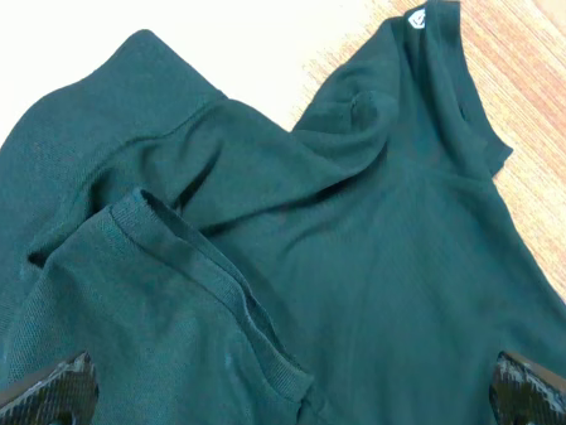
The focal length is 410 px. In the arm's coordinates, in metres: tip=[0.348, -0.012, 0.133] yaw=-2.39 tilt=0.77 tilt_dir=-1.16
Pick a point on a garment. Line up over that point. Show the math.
Garment: pixel (395, 284)
Where the gripper would land: (218, 351)
Gap right in the picture ≈ 0.117 m
Gap up in the picture ≈ 0.043 m
Picture right, in the arm's axes = (cos(yaw), sin(yaw)) = (cos(-2.39), sin(-2.39)) = (-0.731, -0.683)
Picture up, in the arm's axes = (-sin(yaw), cos(yaw)) = (0.683, -0.731)
Move = gap right × picture right + gap up × picture up = 0.117 × (-0.731, -0.683) + 0.043 × (0.683, -0.731) = (-0.056, -0.111) m
New position = tip + move = (0.348, -0.012) + (-0.056, -0.111) = (0.292, -0.123) m
Distance to move = √((-0.056)² + (-0.111)²) = 0.124 m
Lined up before the move (within 0.02 m)? 0.124 ≥ 0.02, so no
